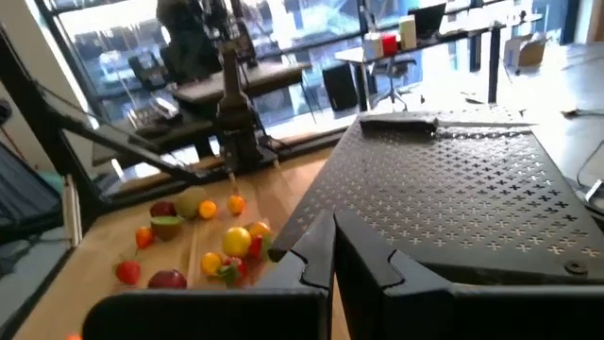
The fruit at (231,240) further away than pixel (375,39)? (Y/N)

N

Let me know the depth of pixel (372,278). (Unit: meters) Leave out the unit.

0.06

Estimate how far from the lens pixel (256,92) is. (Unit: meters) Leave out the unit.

1.08

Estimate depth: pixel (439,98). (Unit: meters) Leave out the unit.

3.51

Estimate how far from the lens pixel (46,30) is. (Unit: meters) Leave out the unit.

2.78

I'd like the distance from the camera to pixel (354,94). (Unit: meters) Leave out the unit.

3.60

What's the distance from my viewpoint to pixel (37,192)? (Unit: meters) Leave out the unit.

2.76

